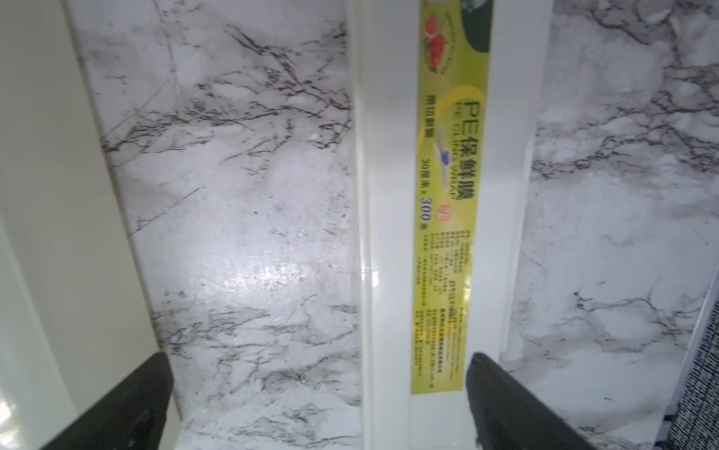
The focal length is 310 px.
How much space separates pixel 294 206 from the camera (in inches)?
6.72

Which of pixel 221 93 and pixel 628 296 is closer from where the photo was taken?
pixel 221 93

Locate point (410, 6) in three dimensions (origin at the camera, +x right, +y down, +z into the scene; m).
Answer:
(0.020, -0.081, 0.119)

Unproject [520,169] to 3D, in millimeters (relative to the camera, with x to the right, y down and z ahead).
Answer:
(74, -25, 151)

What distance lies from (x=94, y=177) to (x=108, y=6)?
0.07 metres

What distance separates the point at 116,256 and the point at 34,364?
2.09 inches

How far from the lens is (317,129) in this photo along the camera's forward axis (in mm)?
158

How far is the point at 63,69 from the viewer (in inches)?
4.65

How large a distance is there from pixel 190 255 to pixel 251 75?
0.331ft

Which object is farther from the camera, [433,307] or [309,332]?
[309,332]

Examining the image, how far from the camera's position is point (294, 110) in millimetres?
153

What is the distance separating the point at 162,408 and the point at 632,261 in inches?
10.54

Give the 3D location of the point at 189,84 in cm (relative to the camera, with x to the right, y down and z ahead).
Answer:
(-8.5, -6.6, 14.0)

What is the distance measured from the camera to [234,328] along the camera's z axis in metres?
0.19

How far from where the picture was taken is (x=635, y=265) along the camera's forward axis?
0.22 m

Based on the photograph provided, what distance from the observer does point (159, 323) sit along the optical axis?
18.2 cm

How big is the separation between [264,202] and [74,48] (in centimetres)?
11.4

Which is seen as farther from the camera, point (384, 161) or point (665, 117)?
point (665, 117)

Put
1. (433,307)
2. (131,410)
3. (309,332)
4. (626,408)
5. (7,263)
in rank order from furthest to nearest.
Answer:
1. (626,408)
2. (309,332)
3. (433,307)
4. (7,263)
5. (131,410)

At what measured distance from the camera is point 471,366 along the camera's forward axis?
0.341 feet

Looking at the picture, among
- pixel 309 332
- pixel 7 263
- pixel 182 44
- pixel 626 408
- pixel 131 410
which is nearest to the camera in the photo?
pixel 131 410

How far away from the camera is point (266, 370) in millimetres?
207

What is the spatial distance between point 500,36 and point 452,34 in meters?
0.02
